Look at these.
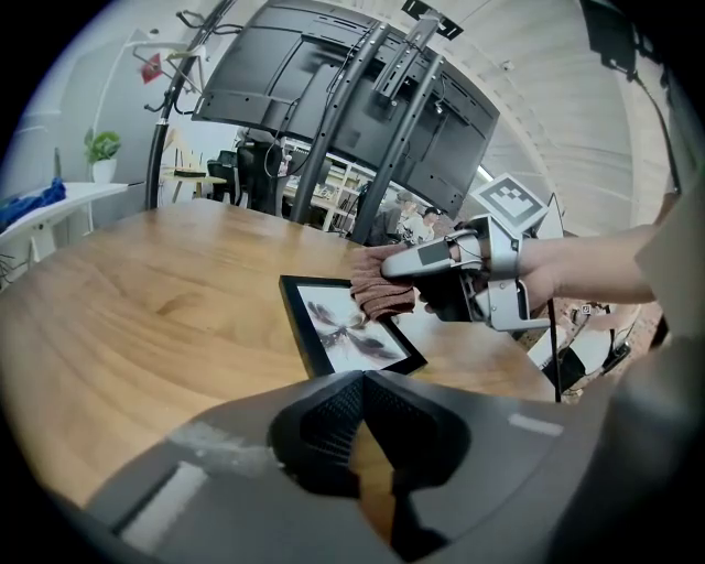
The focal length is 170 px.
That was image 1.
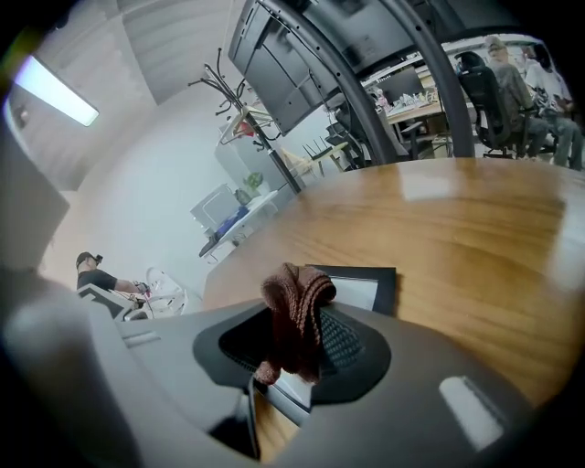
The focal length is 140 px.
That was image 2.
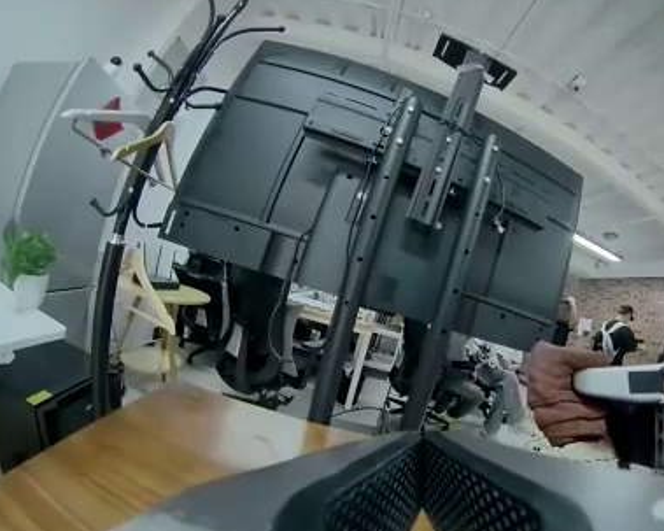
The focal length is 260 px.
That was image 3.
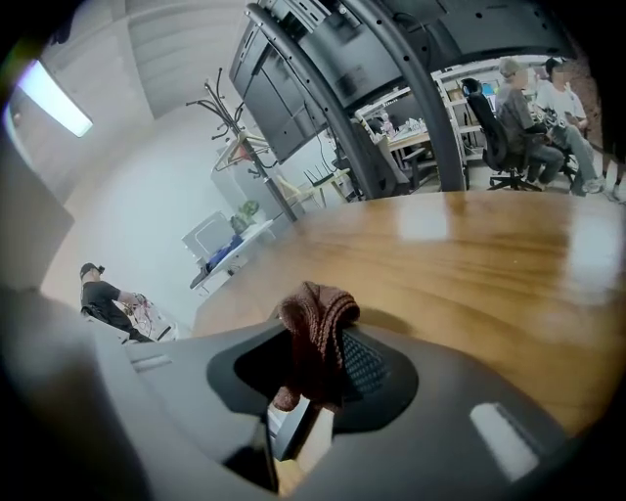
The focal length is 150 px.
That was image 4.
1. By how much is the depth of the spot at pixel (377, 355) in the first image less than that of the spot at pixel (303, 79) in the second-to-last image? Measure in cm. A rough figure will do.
57 centimeters
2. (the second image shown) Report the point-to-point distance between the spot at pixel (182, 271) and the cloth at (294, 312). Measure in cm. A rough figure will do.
~212 centimeters
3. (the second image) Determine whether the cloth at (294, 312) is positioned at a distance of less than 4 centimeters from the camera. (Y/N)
N
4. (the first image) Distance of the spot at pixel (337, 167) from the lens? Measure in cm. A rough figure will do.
~239 centimeters
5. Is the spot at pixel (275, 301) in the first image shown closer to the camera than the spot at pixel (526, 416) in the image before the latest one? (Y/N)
Y
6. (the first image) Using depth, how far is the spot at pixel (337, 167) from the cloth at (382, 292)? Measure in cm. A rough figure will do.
~296 centimeters
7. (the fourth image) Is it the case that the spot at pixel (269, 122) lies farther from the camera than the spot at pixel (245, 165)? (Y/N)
N
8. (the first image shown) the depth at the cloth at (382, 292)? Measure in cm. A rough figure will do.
~19 centimeters
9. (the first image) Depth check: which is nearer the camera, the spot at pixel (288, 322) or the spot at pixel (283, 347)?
the spot at pixel (283, 347)
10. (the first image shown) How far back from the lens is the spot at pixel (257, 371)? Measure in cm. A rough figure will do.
~10 centimeters
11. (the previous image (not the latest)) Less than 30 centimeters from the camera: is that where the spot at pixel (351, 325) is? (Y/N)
N
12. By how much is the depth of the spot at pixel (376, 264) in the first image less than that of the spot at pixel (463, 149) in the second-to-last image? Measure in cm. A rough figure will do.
38 centimeters
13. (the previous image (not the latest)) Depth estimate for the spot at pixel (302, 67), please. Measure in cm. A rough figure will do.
~72 centimeters
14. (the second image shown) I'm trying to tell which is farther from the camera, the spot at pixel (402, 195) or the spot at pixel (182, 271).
the spot at pixel (182, 271)
